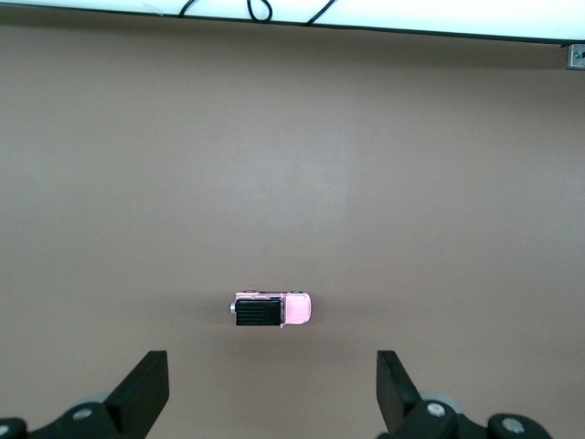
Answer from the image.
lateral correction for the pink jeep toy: left
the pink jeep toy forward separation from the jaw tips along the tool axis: 39.0 centimeters
